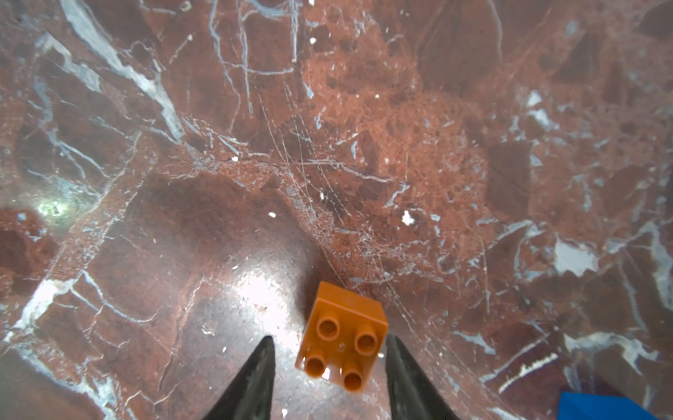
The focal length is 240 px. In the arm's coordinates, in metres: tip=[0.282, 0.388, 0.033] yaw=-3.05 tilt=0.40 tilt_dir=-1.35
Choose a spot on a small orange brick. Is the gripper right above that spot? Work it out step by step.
Small orange brick: pixel (347, 312)
Spot straight below the gripper: (330, 343)
Error right in the image ≈ 0.007 m
Error up in the image ≈ 0.012 m
Image right, in the arm's axes = (cos(yaw), sin(yaw)) = (cos(-3.05), sin(-3.05)) = (-0.996, -0.091)
Image up, in the arm's axes = (-sin(yaw), cos(yaw)) = (0.091, -0.996)
Move = error right × image right + error up × image up = 0.007 × (-0.996, -0.091) + 0.012 × (0.091, -0.996) = (-0.006, -0.013) m
Goal = tip + move = (0.282, 0.388) + (-0.006, -0.013) = (0.276, 0.375) m
Length of the move = √((-0.006)² + (-0.013)²) = 0.014 m
Lined up (within 0.02 m)? 0.014 < 0.02, so yes
